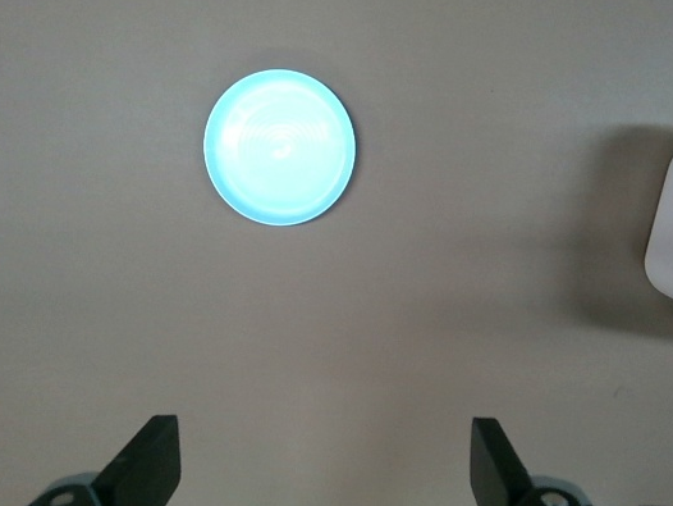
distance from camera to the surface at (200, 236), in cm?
64.5
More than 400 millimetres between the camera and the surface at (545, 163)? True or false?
true
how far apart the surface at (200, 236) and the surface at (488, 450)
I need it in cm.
56.5
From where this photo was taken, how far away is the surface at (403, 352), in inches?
25.5
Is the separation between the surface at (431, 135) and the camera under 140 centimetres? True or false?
true
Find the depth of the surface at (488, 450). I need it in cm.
12.7
